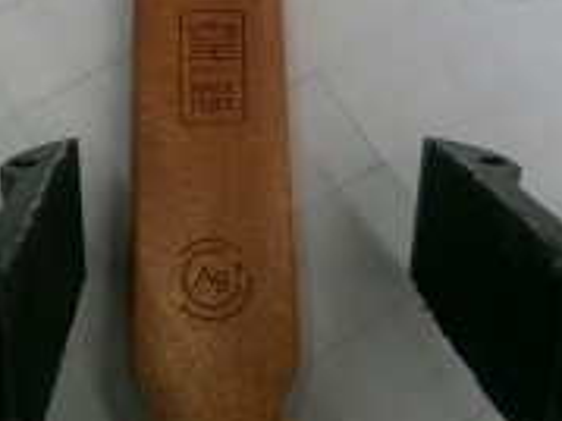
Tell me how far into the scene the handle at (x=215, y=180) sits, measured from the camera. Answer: 4.1 inches
